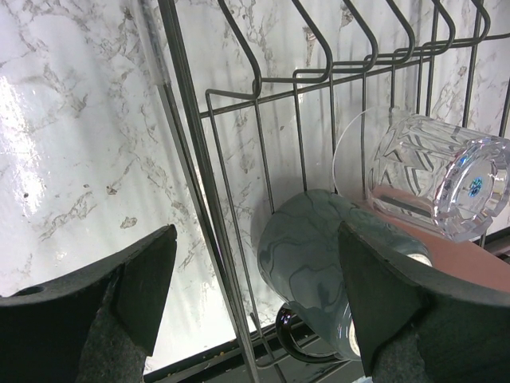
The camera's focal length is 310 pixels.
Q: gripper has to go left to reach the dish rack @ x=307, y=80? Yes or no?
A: no
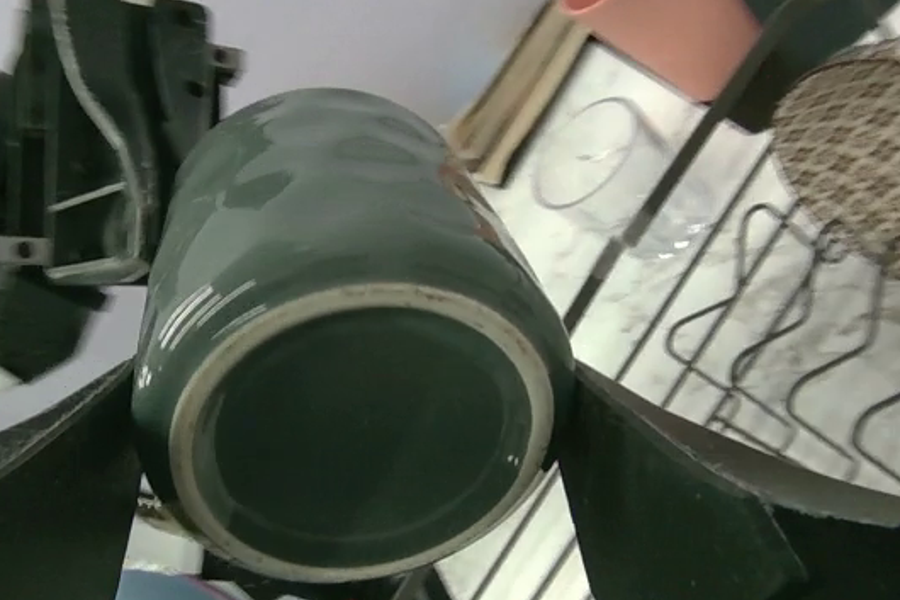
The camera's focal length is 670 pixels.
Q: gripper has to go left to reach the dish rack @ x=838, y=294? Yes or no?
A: no
